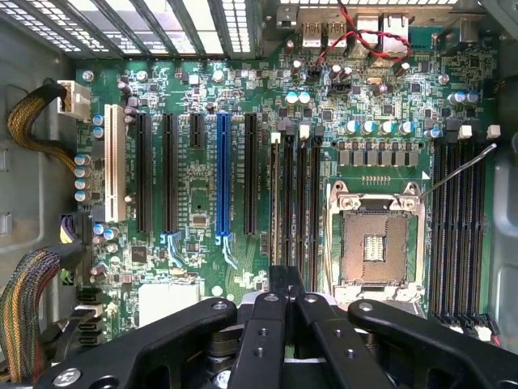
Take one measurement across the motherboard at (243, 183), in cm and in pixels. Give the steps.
True size ≈ 31.6 cm
Edge pixels: (78, 191), (492, 173)
Size in pixels = sqrt((492 - 78)^2 + (191 - 173)^2) = 414 px
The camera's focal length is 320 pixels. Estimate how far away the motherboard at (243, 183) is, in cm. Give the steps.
Depth = focal length * true size / size in pixels = 320 * 31.6 / 414 = 24.4 cm
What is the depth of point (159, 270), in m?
0.25
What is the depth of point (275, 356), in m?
0.08
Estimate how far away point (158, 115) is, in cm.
24.4
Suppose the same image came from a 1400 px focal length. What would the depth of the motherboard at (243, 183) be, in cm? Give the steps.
Depth = focal length * true size / size in pixels = 1400 * 31.6 / 414 = 106.9 cm
